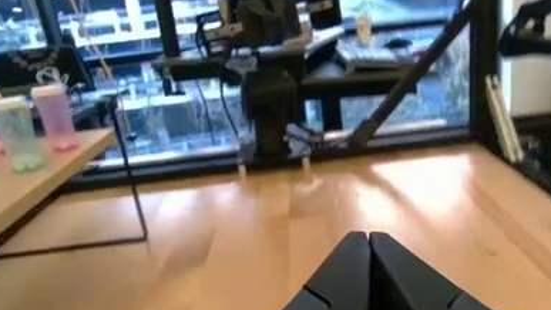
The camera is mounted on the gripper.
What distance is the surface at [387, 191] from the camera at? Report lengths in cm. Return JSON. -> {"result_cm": 63}
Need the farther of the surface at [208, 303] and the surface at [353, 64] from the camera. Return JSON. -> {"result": "surface at [353, 64]"}
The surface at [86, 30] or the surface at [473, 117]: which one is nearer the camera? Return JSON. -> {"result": "surface at [473, 117]"}
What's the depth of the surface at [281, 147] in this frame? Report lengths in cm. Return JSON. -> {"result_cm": 80}
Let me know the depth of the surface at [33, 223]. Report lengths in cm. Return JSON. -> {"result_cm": 72}
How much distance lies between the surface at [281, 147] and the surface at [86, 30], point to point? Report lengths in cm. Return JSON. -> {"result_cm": 314}
